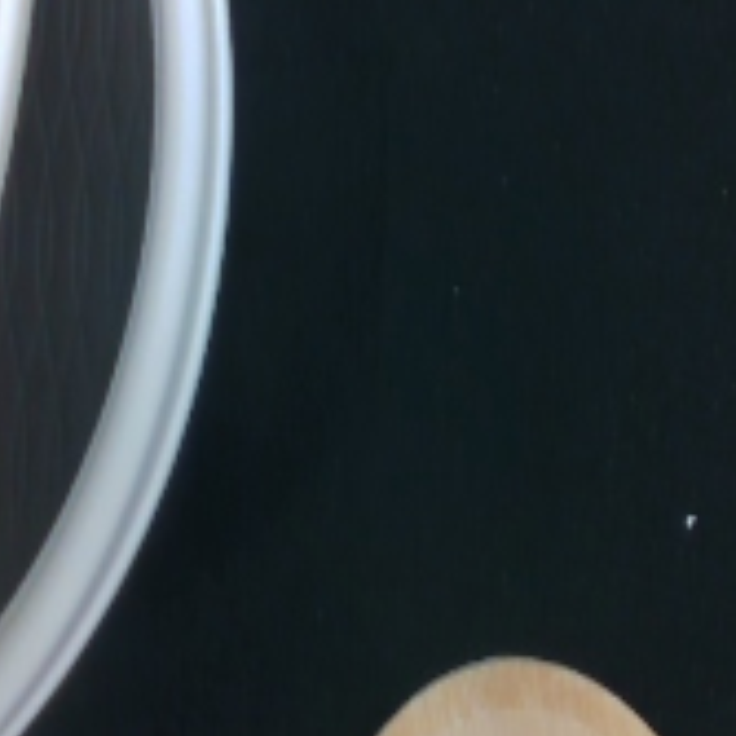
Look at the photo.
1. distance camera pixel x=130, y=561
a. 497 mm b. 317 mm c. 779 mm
b.
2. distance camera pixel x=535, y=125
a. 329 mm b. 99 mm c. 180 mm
a.
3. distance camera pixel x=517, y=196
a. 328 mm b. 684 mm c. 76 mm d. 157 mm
a.
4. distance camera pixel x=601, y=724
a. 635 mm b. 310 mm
b.
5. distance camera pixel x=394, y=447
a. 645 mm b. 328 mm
b.
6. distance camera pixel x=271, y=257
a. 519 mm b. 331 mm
b.
